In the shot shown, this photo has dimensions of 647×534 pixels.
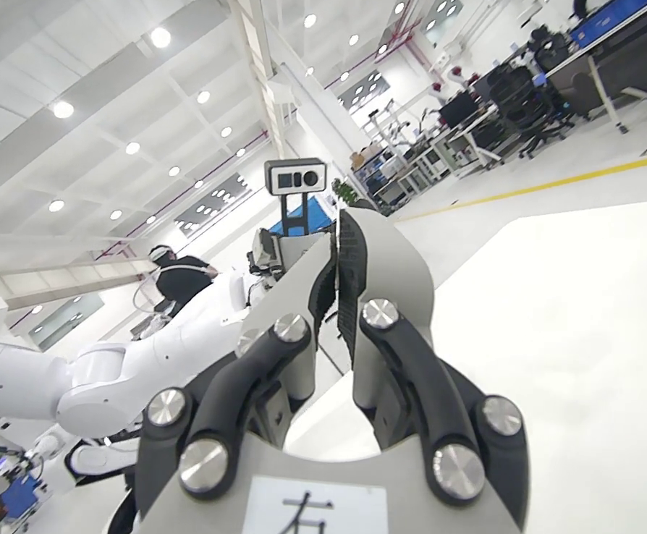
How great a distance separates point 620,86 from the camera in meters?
2.737

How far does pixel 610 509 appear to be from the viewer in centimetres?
20.6

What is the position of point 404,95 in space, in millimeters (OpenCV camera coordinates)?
(1470, -3093, 5970)

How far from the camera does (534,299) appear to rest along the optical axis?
0.431 meters

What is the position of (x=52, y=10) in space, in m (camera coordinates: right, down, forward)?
(-2.185, -2.053, 2.390)

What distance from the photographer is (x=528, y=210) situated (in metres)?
2.772

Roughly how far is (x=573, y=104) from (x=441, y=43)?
302.0cm

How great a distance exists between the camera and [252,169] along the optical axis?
632.4 centimetres

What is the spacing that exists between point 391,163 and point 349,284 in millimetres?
6366

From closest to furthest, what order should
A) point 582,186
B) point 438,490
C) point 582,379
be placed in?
1. point 438,490
2. point 582,379
3. point 582,186

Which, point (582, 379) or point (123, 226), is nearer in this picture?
point (582, 379)

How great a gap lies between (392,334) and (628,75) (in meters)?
3.868

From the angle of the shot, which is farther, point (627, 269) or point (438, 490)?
point (627, 269)

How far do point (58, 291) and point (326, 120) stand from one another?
5098mm

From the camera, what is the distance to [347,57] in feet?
19.516

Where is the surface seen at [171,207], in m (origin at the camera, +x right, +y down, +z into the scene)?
(-2.802, -1.122, 6.266)

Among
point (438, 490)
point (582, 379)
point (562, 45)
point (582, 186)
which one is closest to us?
point (438, 490)

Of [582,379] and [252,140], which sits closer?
[582,379]

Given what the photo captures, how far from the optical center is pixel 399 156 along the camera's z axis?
235.41 inches

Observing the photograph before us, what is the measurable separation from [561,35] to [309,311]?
16.045ft

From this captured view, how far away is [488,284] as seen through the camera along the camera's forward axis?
0.544 meters

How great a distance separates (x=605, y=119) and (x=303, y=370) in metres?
4.385

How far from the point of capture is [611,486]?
215 millimetres
